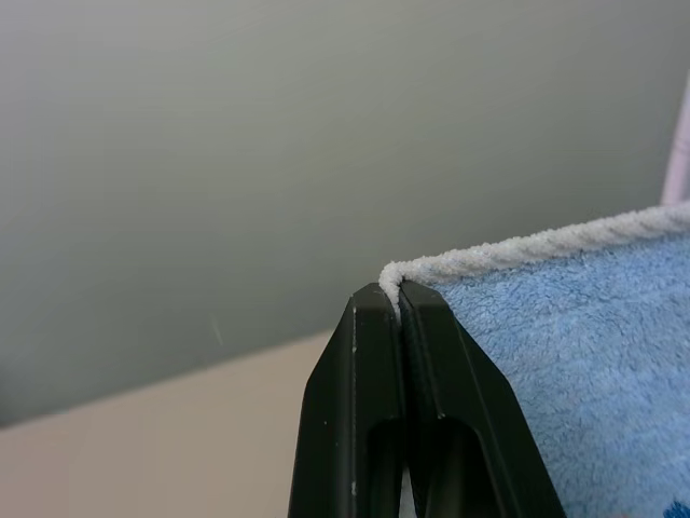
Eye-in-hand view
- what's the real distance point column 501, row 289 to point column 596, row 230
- 2.7 cm.
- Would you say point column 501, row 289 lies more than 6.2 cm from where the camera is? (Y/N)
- Y.
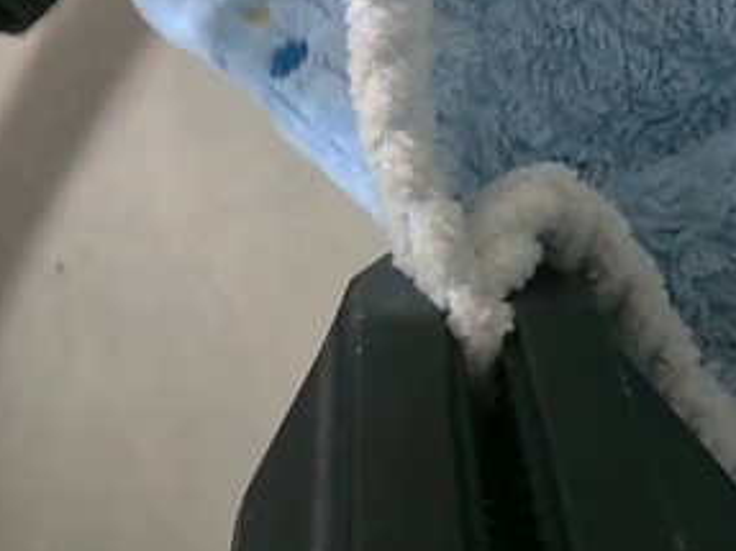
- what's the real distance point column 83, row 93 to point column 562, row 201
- 25.2 cm.
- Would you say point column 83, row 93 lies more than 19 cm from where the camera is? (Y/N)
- Y.
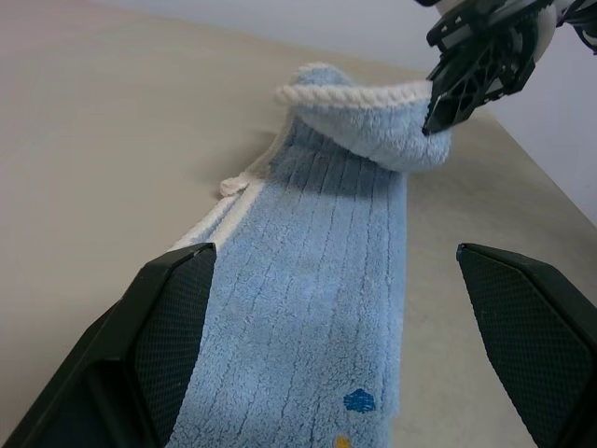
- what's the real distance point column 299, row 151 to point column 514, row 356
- 22.8 cm.
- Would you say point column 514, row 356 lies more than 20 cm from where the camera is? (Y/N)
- N.
